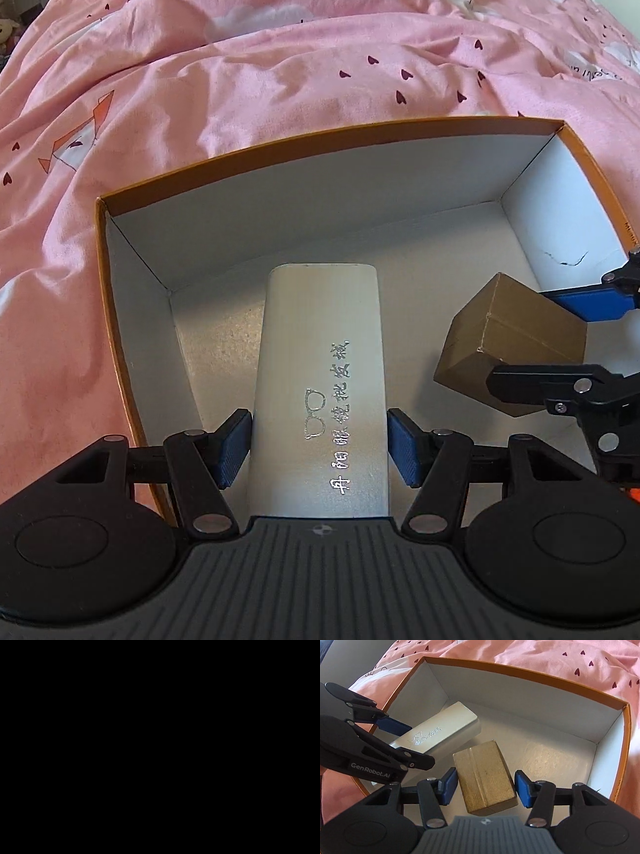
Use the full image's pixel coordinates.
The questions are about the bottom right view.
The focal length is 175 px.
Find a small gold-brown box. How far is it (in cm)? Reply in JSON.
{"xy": [484, 778], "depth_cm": 13.8}
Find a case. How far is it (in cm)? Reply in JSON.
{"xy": [441, 734], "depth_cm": 20.3}
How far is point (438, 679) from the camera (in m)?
0.287
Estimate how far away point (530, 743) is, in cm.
26.8
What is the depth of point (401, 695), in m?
0.243
